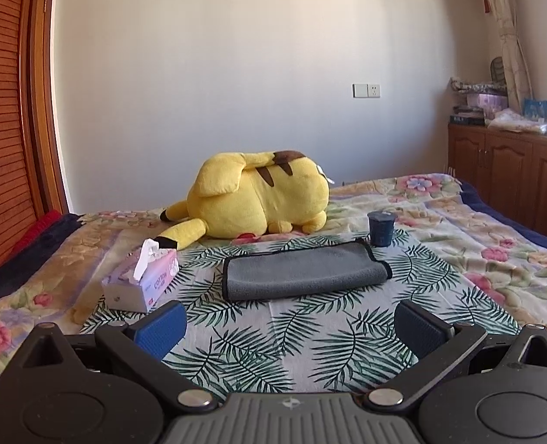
<question>Depth of the yellow plush toy at pixel <259, 199> minus depth of the small dark blue cup at pixel <382, 228> (centimeters)? No need to be exact.</question>
<answer>17 cm</answer>
<question>Along the viewing direction, how far away is the palm-leaf cloth at pixel <289, 339> (centimeters)? No need to be exact.</question>
<answer>41 cm</answer>
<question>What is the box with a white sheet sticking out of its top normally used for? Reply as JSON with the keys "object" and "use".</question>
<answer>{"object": "tissue box", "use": "holding and dispensing tissues"}</answer>
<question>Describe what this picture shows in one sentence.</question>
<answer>A robot's gripper reaches over a surface covered with a leaf-print cloth, on which there are a large yellow plush toy, a tissue box, a dark blue cup and a flat grey object, with a plain wall behind.</answer>
